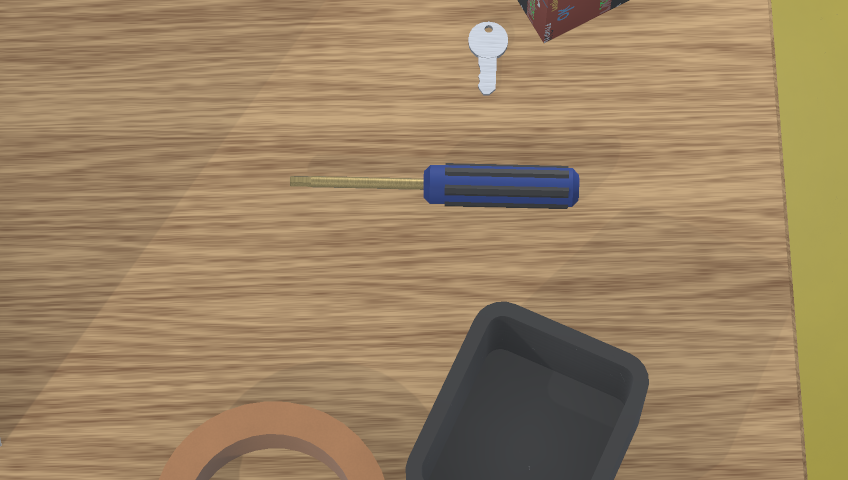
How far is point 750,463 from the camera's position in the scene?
119.4 centimetres

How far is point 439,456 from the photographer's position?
119.2cm

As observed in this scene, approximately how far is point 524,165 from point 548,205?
22 mm

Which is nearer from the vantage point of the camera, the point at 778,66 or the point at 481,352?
the point at 481,352

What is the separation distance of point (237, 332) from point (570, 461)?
0.166 metres

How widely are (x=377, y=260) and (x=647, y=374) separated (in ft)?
0.491

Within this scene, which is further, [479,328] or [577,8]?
[577,8]

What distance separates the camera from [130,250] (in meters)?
1.230

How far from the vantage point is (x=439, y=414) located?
45.21 inches

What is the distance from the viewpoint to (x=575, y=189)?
122.2 centimetres

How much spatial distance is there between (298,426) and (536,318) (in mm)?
118

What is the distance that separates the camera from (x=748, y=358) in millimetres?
1211

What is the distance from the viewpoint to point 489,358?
3.962ft

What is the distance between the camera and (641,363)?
1.156m

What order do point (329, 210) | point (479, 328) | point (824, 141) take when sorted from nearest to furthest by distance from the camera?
point (479, 328)
point (329, 210)
point (824, 141)

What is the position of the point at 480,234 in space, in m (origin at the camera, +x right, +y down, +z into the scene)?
(0.027, -0.003, 1.232)

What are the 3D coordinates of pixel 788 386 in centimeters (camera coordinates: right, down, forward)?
(16.8, 6.8, 120.6)
